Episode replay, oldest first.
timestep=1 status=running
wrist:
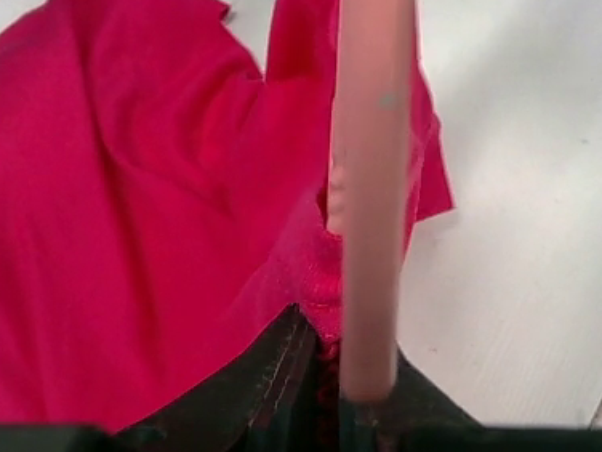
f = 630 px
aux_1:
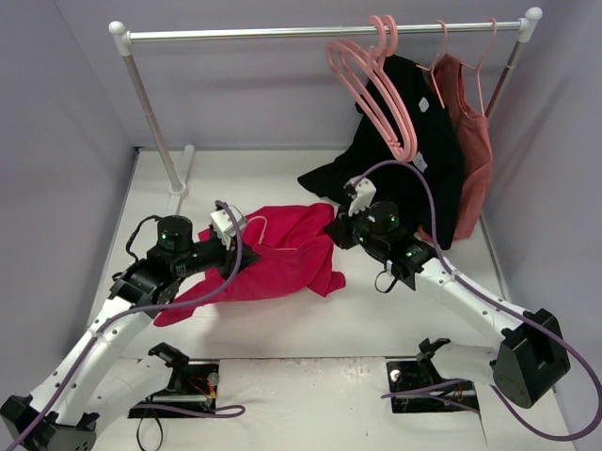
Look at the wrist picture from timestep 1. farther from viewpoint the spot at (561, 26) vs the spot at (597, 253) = spot at (561, 26)
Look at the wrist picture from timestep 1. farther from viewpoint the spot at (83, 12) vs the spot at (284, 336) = spot at (83, 12)
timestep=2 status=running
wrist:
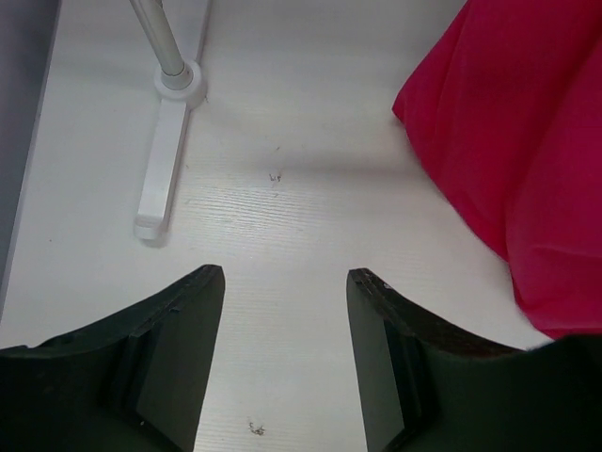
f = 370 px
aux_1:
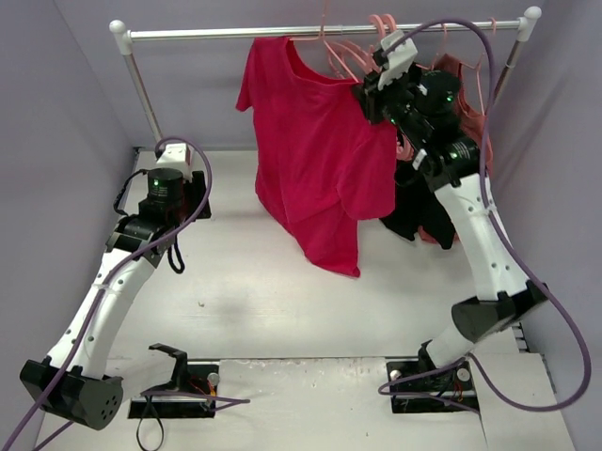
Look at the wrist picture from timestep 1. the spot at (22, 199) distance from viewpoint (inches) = 15
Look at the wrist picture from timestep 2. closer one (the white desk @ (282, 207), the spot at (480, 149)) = spot at (480, 149)
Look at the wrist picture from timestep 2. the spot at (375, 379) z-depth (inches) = 4
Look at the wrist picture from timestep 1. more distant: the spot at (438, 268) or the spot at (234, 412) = spot at (438, 268)
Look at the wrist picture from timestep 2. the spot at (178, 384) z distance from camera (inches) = 4
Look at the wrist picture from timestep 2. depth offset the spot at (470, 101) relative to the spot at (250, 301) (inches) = -4
